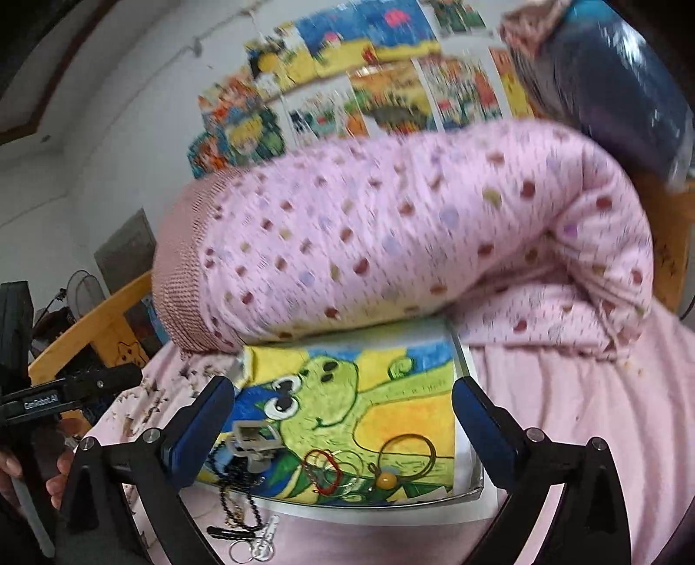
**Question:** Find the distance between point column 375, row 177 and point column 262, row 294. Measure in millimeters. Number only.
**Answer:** 228

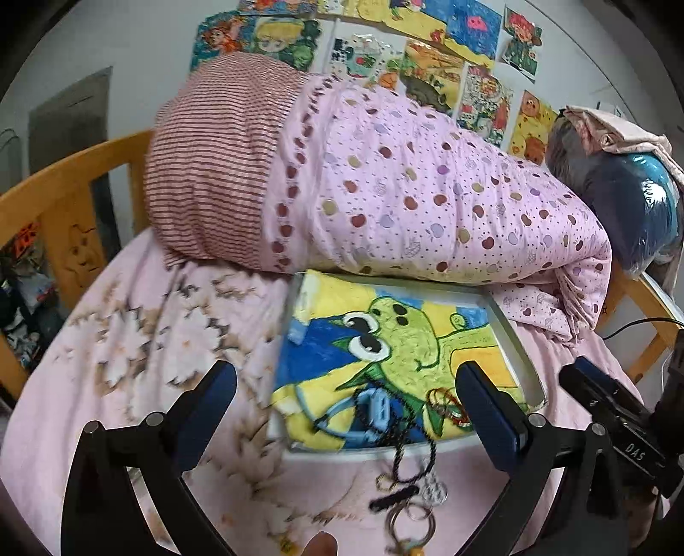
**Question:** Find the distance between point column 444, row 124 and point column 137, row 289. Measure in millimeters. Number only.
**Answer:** 585

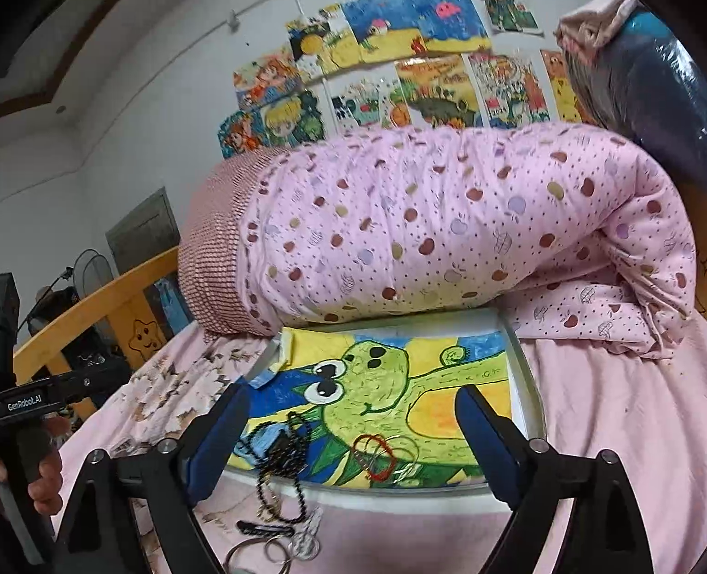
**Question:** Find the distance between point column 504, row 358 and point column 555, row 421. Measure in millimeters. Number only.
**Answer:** 115

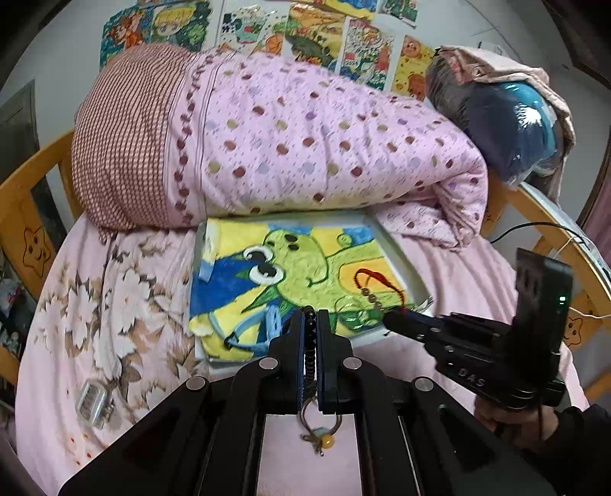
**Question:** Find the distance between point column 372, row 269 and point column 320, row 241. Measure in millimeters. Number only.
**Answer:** 110

